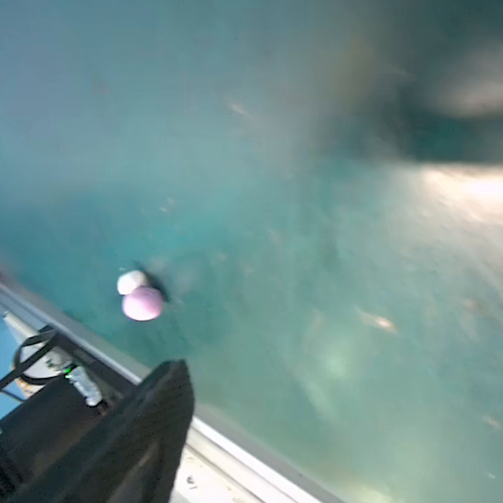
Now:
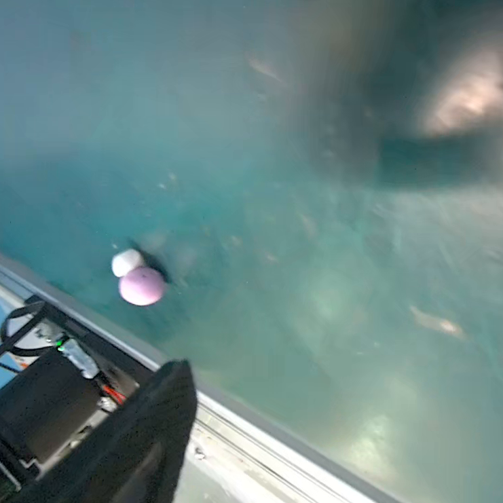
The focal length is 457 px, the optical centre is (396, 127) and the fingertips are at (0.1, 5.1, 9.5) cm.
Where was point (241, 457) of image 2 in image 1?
[228, 483]
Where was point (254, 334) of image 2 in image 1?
[238, 348]
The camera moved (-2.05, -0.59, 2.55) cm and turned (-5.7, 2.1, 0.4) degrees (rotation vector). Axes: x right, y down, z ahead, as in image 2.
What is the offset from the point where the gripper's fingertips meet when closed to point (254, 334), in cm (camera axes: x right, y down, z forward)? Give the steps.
Same point in image 1: (238, 348)
Lens distortion: small
Corrected for the turn = (238, 348) rotated by (5.7, -2.1, -0.4) degrees = (227, 298)
Shift in y = 298 − 334 = -36 px
Pixels from centre = 298 − 127 = 171 px
Depth = (focal length × move down − pixels from centre × move ahead) / shift = (457 × (-0.59) − 171 × 2.55) / (-36) = (-269.63 − 436.05) / (-36) = -705.68 / (-36) = 19.6 cm
Right of the camera ≈ -6.1 cm
Down from the camera ≈ 8.3 cm
Offset = (right, down, depth) − fingertips = (-6.1, 8.3, 19.6) − (0.1, 5.1, 9.5) = (-6.2, 3.2, 10.1) cm
Between the fingers? no
